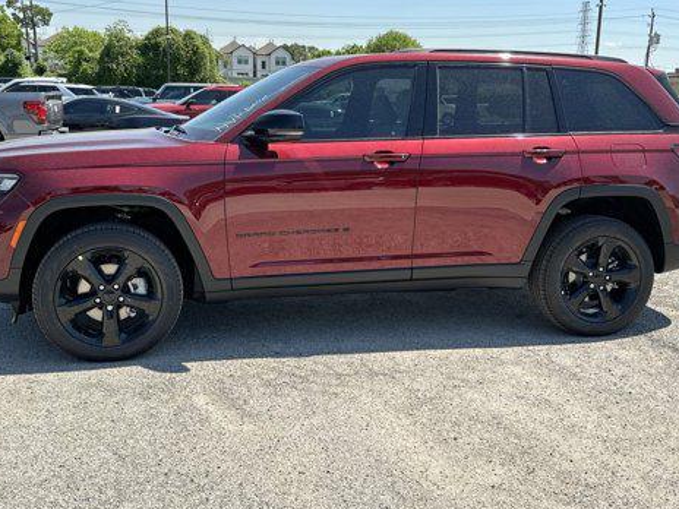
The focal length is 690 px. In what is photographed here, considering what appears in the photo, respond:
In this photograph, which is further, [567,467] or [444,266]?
[444,266]

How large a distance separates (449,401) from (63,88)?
66.8ft

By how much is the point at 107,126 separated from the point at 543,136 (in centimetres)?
1158

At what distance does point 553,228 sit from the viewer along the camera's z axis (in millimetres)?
4476

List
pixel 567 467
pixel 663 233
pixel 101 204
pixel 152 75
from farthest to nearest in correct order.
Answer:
pixel 152 75
pixel 663 233
pixel 101 204
pixel 567 467

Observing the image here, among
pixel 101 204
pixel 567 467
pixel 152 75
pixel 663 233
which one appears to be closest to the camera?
pixel 567 467

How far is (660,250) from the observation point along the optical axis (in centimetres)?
459

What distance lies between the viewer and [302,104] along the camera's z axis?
4.03 m

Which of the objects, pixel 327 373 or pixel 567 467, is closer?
pixel 567 467

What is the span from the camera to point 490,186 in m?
4.18

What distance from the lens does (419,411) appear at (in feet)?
11.3

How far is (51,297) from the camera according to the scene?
3.82 meters

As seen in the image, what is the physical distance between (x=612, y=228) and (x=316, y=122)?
6.55 ft

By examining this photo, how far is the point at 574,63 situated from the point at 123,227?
3.00 m

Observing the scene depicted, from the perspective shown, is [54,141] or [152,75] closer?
[54,141]

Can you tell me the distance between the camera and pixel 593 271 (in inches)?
176

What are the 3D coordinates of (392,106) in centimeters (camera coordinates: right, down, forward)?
(32, -90, 416)

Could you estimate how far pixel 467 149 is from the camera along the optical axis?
13.6 ft

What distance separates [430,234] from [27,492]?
2.51 metres

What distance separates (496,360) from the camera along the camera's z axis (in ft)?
13.5

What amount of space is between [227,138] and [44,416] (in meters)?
1.74

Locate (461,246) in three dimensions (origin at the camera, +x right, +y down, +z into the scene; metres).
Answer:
(0.75, -0.05, 4.25)

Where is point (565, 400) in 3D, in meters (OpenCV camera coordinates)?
(1.17, 0.75, 3.62)
